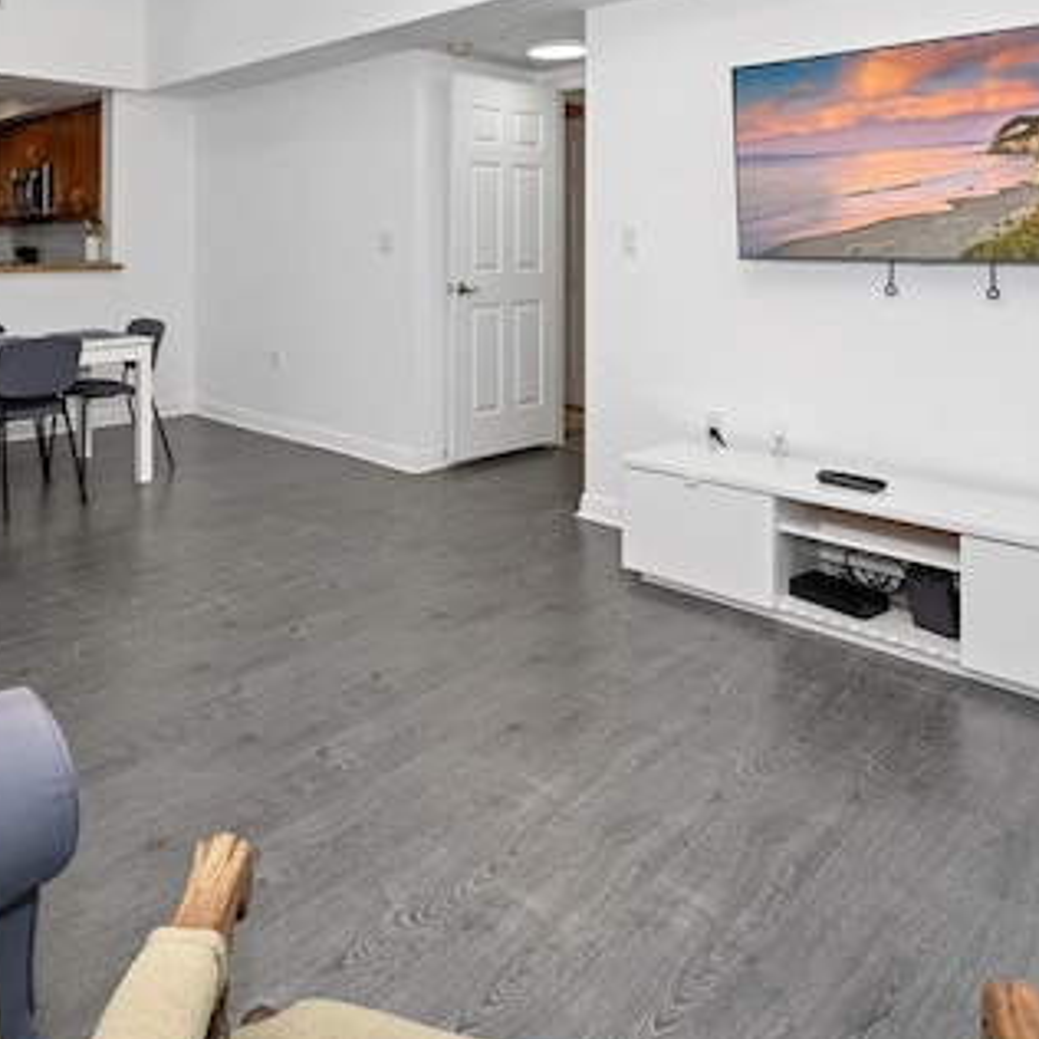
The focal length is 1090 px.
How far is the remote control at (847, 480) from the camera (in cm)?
360.7
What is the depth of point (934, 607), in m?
3.30
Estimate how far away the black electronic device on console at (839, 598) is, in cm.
353.7
